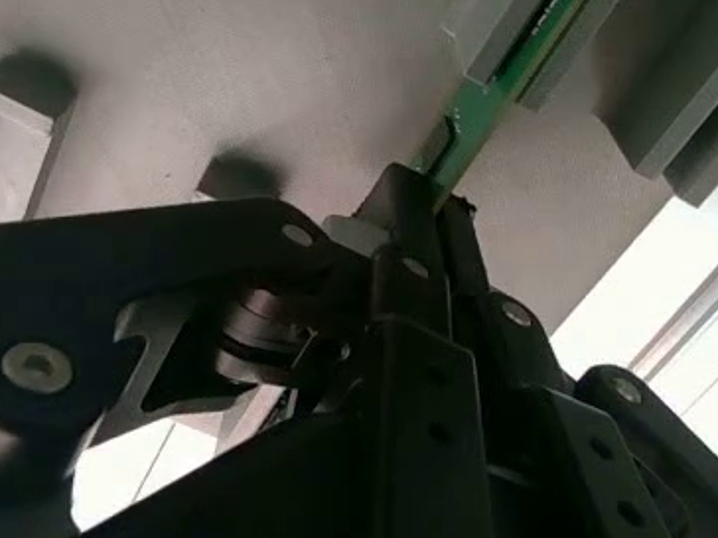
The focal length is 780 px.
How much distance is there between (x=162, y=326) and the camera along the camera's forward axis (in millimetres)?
99

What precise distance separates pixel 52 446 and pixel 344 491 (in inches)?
1.15

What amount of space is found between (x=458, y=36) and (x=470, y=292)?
0.164 ft

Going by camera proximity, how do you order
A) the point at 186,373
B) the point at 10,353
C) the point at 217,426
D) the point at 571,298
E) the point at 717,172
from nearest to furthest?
the point at 10,353
the point at 186,373
the point at 717,172
the point at 571,298
the point at 217,426

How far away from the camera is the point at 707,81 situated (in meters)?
0.130

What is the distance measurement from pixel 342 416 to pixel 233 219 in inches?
1.48

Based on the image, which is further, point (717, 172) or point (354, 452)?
point (717, 172)

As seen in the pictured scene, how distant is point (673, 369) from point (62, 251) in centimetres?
16.1

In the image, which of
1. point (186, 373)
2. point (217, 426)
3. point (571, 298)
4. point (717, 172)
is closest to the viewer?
point (186, 373)

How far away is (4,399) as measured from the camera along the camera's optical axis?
0.072 metres

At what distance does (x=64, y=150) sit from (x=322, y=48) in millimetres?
60

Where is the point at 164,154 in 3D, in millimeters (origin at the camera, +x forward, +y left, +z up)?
(166, 41, 24)

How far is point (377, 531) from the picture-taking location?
0.069 meters

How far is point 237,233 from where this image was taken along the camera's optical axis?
0.369 ft

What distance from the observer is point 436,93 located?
15.7 cm

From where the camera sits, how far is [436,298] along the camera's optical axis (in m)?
0.120

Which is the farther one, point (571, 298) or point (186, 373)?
point (571, 298)

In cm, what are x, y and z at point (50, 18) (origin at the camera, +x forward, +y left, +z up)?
(15.2, 6.0, 4.9)

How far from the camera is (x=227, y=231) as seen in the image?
4.40 inches

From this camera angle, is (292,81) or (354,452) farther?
(292,81)

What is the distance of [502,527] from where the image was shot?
0.087 metres

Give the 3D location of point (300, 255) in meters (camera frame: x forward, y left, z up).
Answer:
(0.119, 0.009, 0.002)

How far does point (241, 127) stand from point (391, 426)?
96 mm
